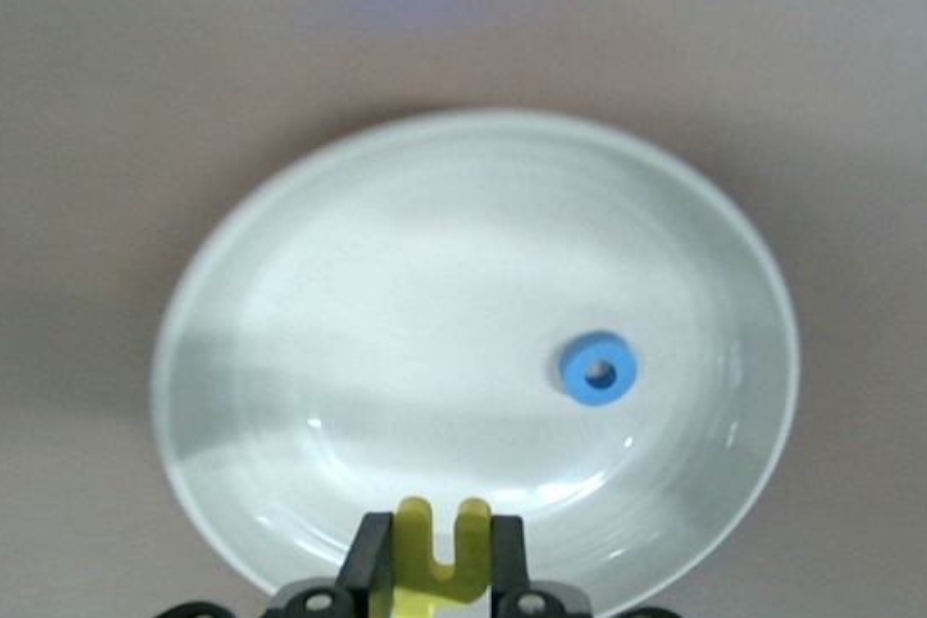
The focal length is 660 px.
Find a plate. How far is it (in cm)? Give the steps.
Location: (369, 347)
Opposite edges: (161, 333), (796, 382)
Span in pixels = √((796 − 161)² + (382 − 333)²) = 637 px
Actual span ≈ 19.0 cm
Depth = focal length × actual span / span in pixels = 660 × 19.0 / 637 = 19.7 cm
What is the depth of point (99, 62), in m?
0.173
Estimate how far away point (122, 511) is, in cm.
23.9
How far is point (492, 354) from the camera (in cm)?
21.7
